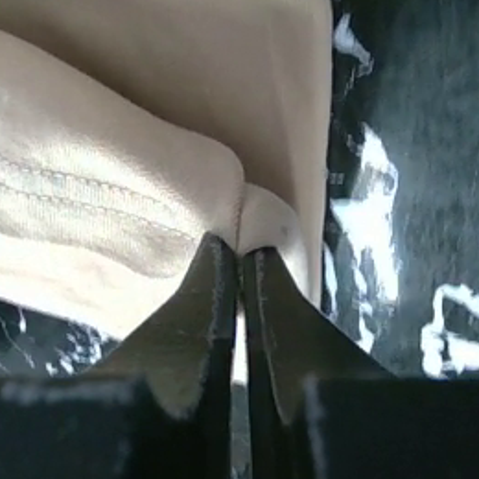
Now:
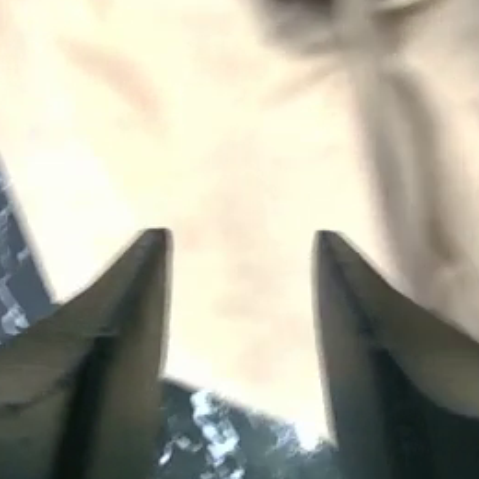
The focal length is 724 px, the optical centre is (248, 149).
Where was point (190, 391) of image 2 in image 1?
hidden
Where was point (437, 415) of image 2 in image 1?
on the gripper
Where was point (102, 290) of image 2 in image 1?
on the gripper
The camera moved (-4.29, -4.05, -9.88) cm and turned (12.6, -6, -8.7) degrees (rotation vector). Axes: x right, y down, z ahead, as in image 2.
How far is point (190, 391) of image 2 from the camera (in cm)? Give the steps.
Same point in image 1: hidden, so can't triangulate
Depth by eye ≈ 39.6 cm
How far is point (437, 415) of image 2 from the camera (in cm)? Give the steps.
Same point in image 1: it moves with the camera, so can't triangulate
Depth by eye ≈ 5.5 cm
